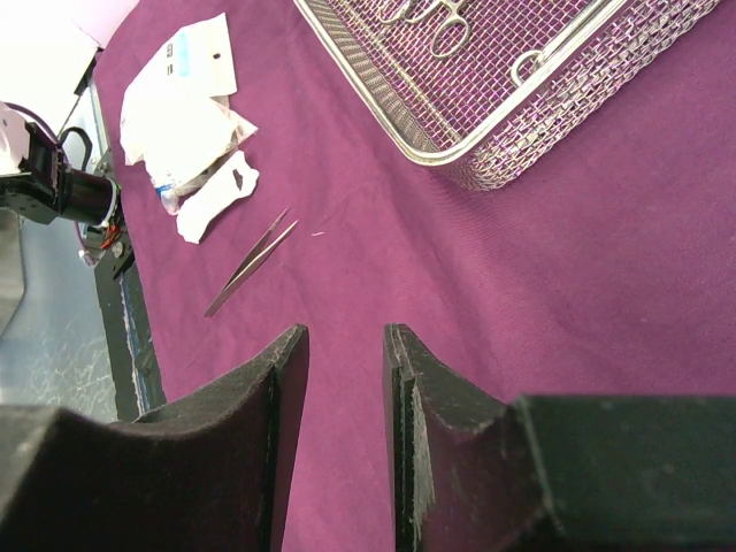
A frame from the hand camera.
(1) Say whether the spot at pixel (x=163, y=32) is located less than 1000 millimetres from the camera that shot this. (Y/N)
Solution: Y.
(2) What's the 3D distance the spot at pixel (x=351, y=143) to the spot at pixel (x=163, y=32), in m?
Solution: I'd say 0.405 metres.
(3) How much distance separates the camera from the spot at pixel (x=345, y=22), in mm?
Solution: Its depth is about 361 millimetres.
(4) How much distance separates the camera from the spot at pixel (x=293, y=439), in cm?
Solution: I'd say 11.7 centimetres.
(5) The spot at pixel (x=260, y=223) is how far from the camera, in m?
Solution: The spot at pixel (x=260, y=223) sits about 0.389 metres away.
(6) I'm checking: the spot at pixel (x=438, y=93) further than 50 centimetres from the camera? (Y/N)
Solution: N.
